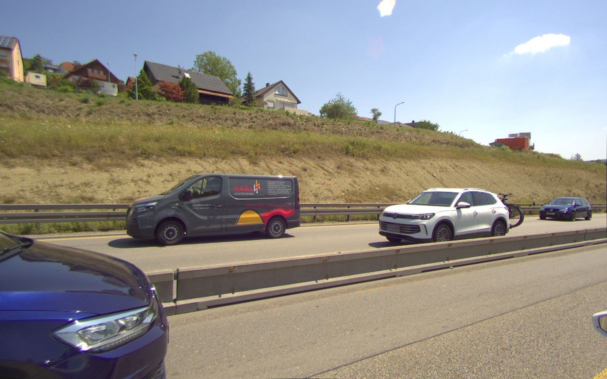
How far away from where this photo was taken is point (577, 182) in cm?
4692

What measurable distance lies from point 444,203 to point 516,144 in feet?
268

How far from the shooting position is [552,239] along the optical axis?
351 inches

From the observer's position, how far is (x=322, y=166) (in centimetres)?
2341

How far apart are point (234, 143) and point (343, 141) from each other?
10.5 meters

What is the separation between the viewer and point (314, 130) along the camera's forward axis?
38.4 metres

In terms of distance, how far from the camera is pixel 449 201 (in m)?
10.3

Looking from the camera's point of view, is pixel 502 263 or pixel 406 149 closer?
pixel 502 263

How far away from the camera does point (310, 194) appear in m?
10.4

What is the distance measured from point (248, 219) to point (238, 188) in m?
0.95

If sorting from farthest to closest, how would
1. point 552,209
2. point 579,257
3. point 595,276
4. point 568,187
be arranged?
point 568,187 > point 552,209 > point 579,257 > point 595,276

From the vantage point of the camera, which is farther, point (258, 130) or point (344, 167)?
point (258, 130)

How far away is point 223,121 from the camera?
117 feet

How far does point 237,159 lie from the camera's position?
20432 mm

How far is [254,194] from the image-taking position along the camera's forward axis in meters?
9.36

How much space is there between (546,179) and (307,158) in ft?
123

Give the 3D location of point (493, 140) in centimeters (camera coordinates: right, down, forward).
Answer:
(4580, -1214, 7584)

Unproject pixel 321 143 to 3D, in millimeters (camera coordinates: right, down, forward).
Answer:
(1367, -3979, 26729)

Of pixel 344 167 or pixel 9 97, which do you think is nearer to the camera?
pixel 344 167

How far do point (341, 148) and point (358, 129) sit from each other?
18.2 m

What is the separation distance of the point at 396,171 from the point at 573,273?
2215 cm

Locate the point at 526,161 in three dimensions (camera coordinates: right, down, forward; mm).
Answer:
(33632, -4430, 47461)

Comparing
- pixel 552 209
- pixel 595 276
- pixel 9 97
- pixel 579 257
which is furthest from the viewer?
pixel 9 97
